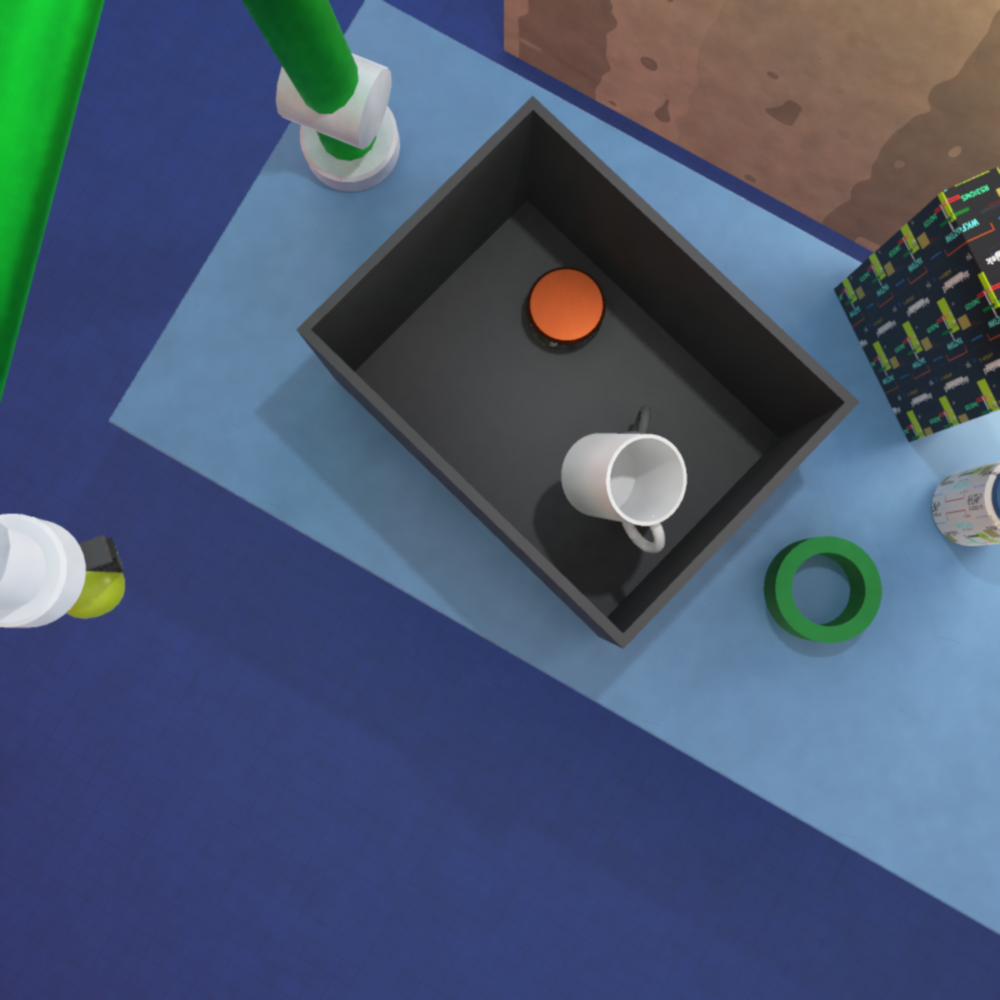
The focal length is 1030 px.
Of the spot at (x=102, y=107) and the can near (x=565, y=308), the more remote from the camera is the spot at (x=102, y=107).
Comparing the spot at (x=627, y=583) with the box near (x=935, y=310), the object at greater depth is the spot at (x=627, y=583).
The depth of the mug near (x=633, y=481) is 100.7 cm.
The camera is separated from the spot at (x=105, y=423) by 179.6 cm.
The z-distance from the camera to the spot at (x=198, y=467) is 112.3 cm.
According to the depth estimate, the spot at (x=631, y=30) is 158.3 cm from the camera.
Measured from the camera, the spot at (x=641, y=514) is 95.4 cm away.
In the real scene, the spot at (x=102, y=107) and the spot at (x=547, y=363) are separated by 118.3 cm, point to point.
